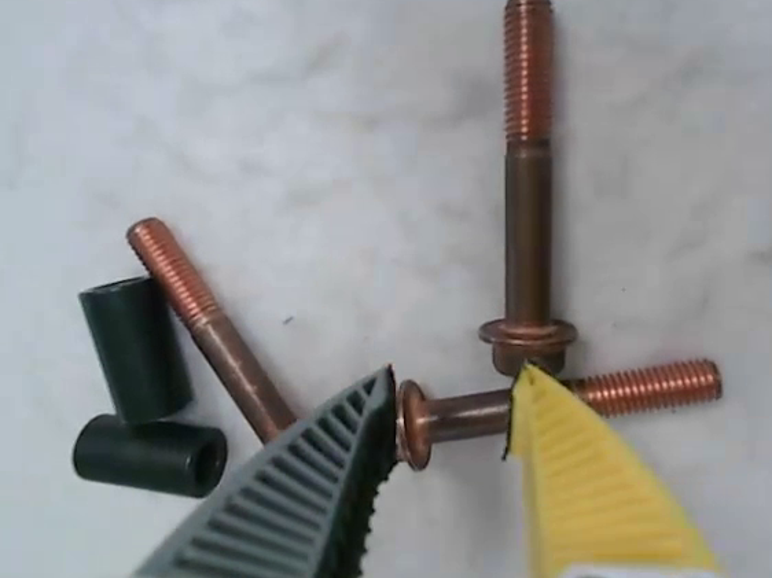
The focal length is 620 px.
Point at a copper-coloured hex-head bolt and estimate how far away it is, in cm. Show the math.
Position in the image: (526, 334)
Opposite edges: (504, 10), (530, 360)
Size in the image = √((530 - 504)² + (360 - 10)²) = 351 px
Actual size ≈ 7.1 cm
Depth = focal length · actual size / size in the image = 620 · 7.1 / 351 = 12.5 cm
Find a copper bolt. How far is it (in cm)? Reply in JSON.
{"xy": [227, 352], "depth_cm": 15.1}
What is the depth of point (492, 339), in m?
0.133
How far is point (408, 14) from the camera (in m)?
0.130
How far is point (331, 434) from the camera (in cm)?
11.0
